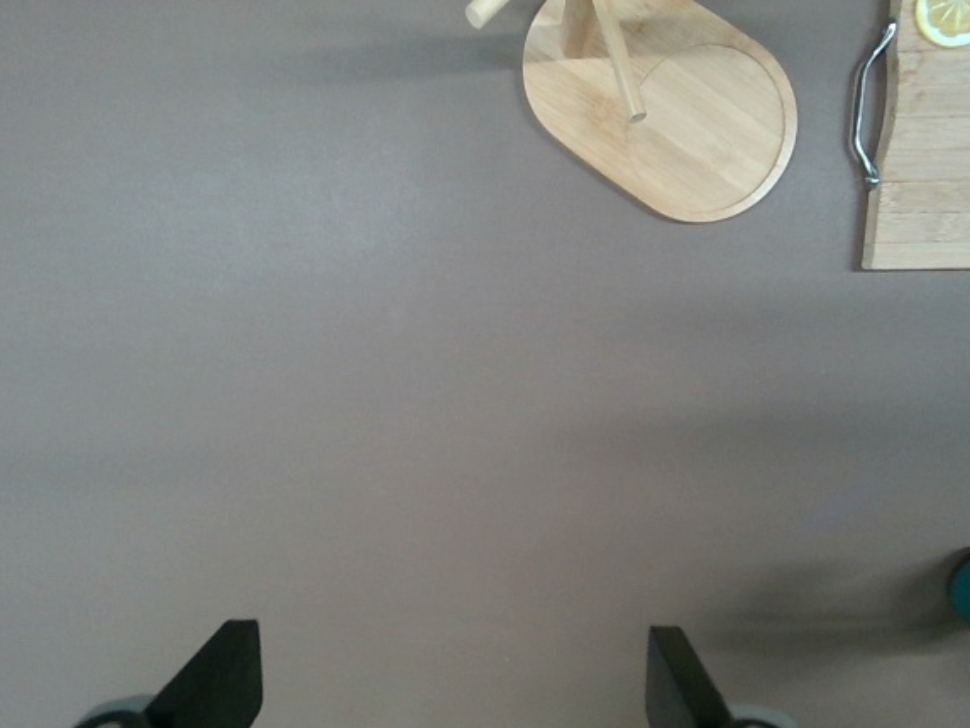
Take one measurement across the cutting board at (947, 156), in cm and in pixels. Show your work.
Physical size ≈ 15.7 cm
Edges: (947, 49), (947, 268)
Size in the image = 268 - 49 = 219 px
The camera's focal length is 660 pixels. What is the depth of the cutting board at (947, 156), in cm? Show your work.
Distance from the camera = focal length · physical size / size in the image = 660 · 15.7 / 219 = 47.3 cm
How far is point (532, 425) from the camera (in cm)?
56.3
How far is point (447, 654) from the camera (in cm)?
61.7
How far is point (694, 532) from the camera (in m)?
0.581
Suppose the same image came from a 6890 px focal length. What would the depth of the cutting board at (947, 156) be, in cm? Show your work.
Distance from the camera = focal length · physical size / size in the image = 6890 · 15.7 / 219 = 493.9 cm
